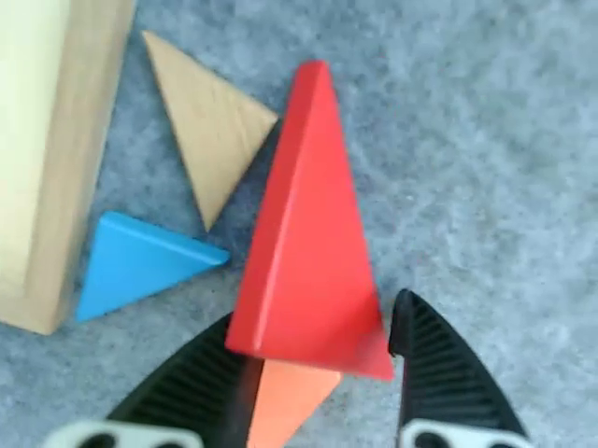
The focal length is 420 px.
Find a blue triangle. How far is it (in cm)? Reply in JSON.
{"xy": [135, 262], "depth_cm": 11.1}
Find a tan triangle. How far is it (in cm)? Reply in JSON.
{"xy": [210, 131], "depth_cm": 9.9}
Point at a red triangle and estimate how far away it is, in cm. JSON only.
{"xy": [313, 243], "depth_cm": 9.0}
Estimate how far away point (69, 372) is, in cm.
13.4
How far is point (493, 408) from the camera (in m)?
0.080
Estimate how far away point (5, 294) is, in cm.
11.5
